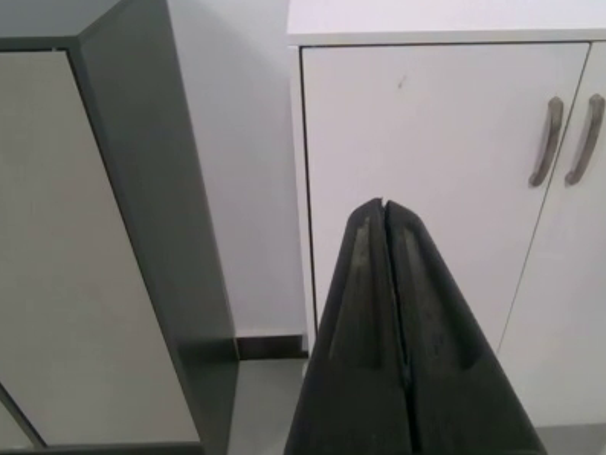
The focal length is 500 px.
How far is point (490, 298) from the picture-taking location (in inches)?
22.12

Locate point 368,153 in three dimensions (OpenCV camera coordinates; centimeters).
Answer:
(5.7, -6.4, 43.7)

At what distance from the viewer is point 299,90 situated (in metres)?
0.399

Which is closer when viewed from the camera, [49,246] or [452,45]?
[452,45]

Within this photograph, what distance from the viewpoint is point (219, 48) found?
654mm

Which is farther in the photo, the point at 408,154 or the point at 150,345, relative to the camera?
the point at 150,345

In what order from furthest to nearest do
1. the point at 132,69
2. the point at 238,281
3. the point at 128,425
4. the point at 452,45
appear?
the point at 238,281
the point at 128,425
the point at 132,69
the point at 452,45

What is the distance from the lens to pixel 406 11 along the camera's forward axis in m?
0.415

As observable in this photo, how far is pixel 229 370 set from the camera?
0.927 meters

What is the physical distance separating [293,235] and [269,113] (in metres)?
0.214

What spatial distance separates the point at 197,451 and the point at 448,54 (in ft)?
2.221

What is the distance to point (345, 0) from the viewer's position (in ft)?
1.473

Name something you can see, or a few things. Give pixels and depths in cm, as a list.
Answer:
- cabinet (469,187): 46.3 cm

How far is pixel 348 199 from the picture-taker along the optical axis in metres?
0.468

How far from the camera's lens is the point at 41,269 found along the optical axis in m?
0.532

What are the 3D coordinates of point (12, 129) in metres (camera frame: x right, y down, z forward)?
(-0.234, -0.080, 0.431)

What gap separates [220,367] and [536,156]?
0.617 meters

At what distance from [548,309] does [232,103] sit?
1.580 feet
